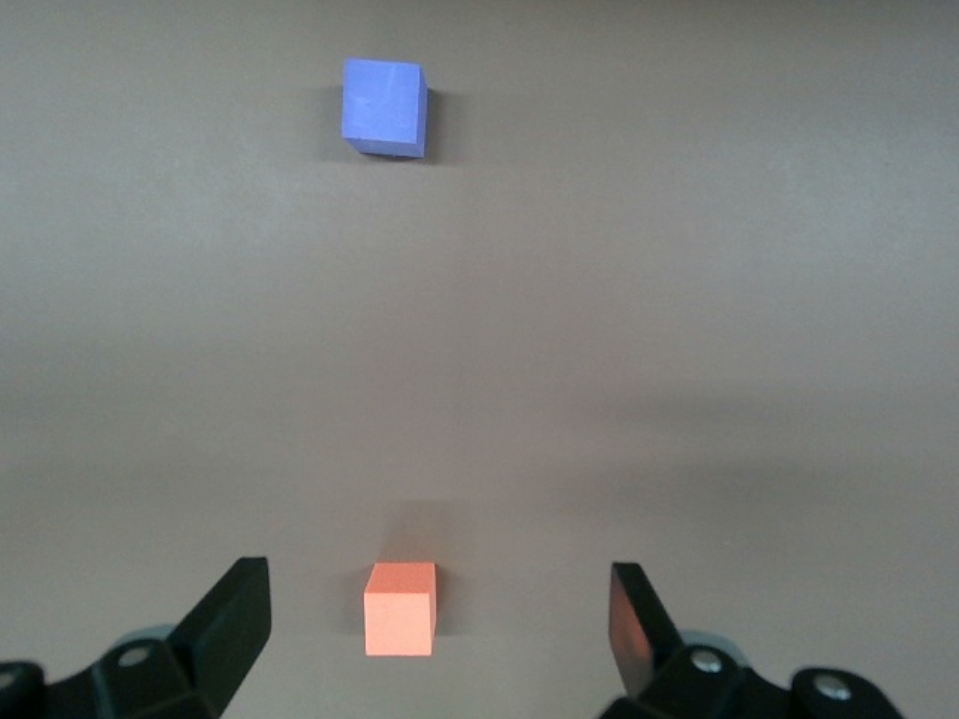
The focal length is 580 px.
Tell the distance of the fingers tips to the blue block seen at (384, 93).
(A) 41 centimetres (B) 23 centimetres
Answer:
A
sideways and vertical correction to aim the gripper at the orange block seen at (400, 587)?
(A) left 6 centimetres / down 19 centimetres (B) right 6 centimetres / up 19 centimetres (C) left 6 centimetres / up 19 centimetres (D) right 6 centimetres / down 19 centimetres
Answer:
A
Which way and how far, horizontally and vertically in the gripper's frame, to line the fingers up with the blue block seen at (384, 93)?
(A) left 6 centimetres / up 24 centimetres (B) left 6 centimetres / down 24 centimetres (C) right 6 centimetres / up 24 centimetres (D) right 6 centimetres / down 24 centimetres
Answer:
A
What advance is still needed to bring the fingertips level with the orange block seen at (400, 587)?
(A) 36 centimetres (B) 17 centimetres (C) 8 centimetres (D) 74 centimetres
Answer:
A
